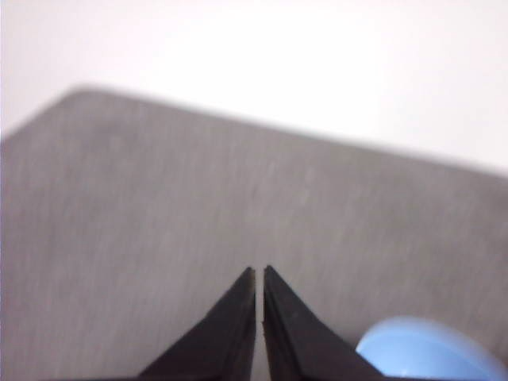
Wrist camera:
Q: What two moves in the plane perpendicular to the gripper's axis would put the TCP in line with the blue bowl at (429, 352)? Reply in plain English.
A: That's 138 millimetres right and 159 millimetres down.
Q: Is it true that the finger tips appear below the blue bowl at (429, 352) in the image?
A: No.
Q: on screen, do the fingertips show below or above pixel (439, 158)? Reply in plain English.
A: In the picture, the fingertips are below pixel (439, 158).
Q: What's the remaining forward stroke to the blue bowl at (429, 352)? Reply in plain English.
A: 128 millimetres along the approach axis.
